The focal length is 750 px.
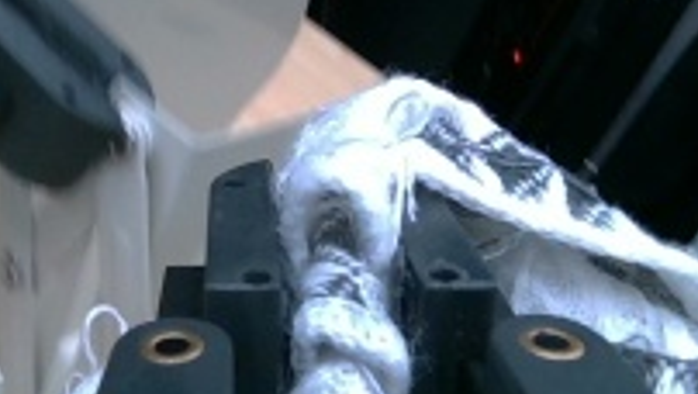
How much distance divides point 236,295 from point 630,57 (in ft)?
6.730

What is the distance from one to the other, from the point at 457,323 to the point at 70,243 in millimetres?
119

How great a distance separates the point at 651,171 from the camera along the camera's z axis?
209.6 cm

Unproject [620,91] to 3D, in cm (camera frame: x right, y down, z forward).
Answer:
(69.8, -27.8, 206.1)

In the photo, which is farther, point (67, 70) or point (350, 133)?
point (67, 70)

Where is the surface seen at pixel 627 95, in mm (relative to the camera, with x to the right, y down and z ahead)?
(728, -274, 2098)

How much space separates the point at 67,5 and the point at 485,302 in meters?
0.116

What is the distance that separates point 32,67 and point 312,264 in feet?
0.247

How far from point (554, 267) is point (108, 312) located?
113 millimetres

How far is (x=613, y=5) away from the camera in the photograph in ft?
5.776

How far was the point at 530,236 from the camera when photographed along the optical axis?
0.095 meters

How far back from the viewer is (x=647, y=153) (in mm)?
2098

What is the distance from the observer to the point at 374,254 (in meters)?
0.084

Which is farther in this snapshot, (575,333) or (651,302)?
(651,302)

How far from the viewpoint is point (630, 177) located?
2.143m

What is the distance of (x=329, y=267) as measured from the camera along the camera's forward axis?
0.271 feet

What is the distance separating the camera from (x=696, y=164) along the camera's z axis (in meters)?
1.999

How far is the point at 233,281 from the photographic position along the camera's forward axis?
7.5 centimetres

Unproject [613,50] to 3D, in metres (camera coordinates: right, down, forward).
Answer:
(0.626, -0.356, 1.890)

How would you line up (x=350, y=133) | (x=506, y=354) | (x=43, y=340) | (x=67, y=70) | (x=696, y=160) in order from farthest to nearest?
(x=696, y=160), (x=43, y=340), (x=67, y=70), (x=350, y=133), (x=506, y=354)

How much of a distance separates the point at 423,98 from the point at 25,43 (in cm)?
7.8

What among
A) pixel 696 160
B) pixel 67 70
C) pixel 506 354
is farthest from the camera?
pixel 696 160
